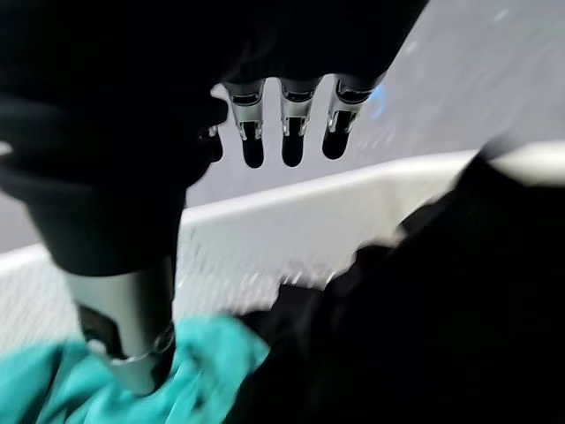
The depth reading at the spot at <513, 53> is 0.325 m.
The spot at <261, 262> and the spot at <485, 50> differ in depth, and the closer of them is the spot at <261, 262>.
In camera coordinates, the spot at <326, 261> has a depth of 0.279 m.
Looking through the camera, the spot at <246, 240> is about 0.277 m away.
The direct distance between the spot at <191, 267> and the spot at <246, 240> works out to 0.061 m.
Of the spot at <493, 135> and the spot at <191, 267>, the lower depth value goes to the spot at <191, 267>.
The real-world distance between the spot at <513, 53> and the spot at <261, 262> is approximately 0.385 m.
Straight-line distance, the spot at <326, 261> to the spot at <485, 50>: 0.327 m.
